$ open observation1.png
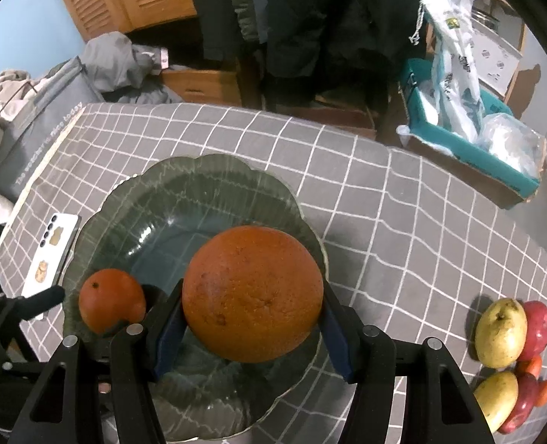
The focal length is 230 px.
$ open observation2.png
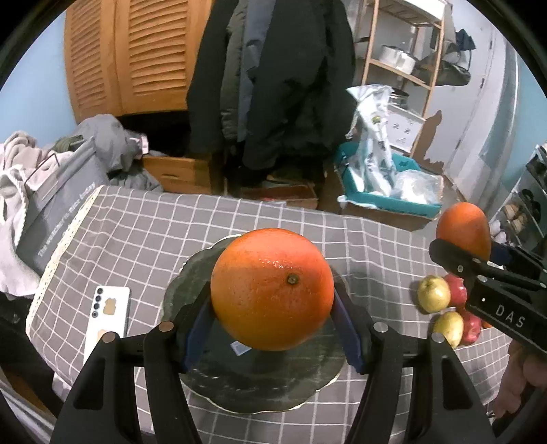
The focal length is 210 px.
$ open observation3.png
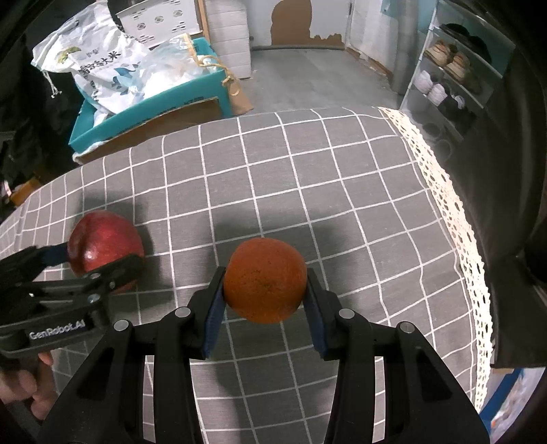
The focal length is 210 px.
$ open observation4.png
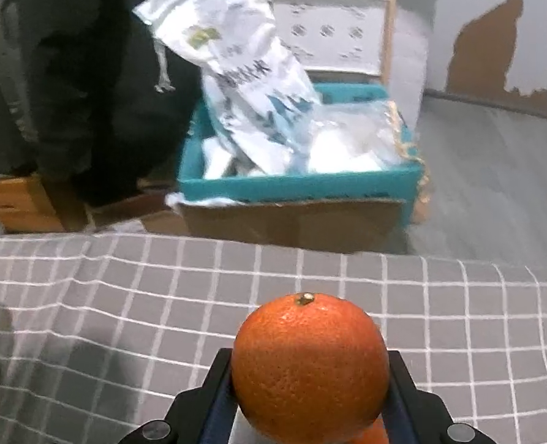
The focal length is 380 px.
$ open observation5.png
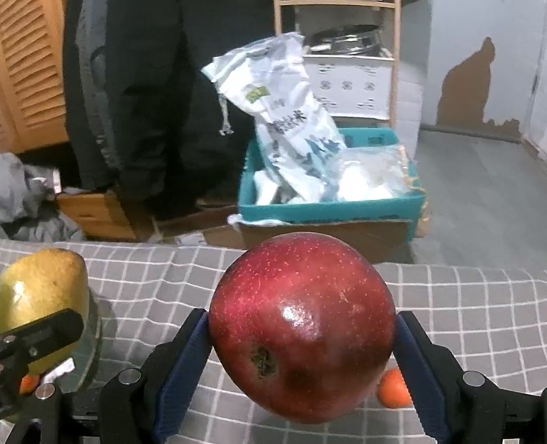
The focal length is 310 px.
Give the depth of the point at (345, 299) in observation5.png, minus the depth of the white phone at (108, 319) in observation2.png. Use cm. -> -13.0 cm
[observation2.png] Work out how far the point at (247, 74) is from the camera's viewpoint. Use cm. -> 41.0 cm
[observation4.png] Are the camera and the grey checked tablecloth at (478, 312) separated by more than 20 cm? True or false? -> True
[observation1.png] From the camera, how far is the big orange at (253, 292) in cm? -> 8.2 cm
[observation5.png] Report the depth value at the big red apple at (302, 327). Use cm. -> 8.8 cm
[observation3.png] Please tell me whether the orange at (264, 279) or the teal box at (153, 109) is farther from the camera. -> The teal box
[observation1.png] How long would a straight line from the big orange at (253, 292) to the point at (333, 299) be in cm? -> 3.7 cm
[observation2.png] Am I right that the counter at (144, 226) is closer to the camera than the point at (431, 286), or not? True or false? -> False
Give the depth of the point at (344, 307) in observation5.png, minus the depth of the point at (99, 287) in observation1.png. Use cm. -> -5.6 cm
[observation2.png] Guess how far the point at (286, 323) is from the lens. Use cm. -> 8.2 cm
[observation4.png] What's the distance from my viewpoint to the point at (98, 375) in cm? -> 28.9 cm
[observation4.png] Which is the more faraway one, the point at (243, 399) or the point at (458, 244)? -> The point at (458, 244)
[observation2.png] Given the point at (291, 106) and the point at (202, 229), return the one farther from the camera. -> The point at (291, 106)
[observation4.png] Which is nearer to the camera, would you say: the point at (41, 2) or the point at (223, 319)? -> The point at (223, 319)
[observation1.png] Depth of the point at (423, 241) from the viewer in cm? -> 18.3 cm
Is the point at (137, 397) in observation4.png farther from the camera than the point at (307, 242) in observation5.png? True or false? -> True
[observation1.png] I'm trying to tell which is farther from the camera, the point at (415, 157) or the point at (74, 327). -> The point at (415, 157)
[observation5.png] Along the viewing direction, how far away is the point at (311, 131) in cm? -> 65.2 cm
